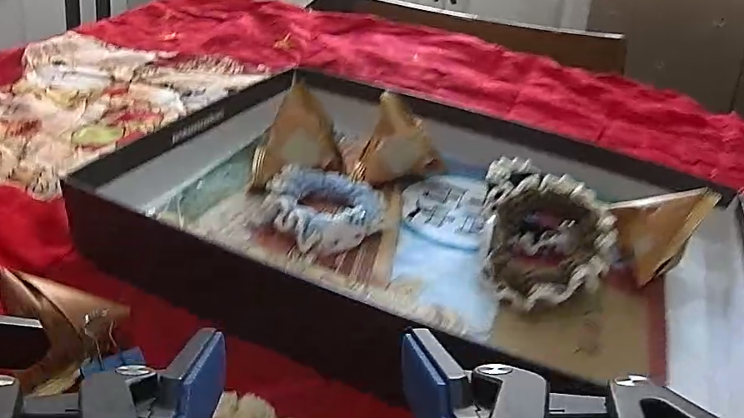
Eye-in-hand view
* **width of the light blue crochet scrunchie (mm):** 59
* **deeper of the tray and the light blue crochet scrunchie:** light blue crochet scrunchie
